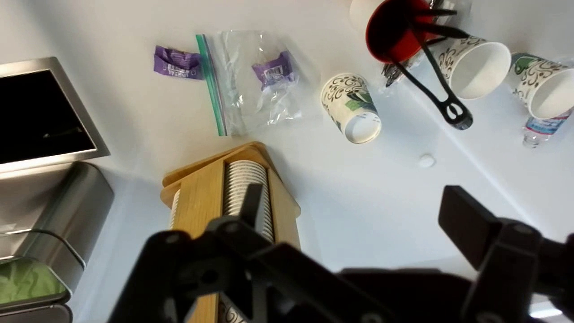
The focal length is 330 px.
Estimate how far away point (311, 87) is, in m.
0.58
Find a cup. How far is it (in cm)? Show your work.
Position in the image: (539, 79)
Edge pixels: (533, 116), (547, 60)
Span in the image = √((547 - 533)² + (116 - 60)²) = 58 px
Actual span ≈ 9.3 cm
Depth = focal length · actual span / span in the image = 330 · 9.3 / 58 = 52.9 cm
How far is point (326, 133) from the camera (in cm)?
65.1
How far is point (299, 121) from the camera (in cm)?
62.7
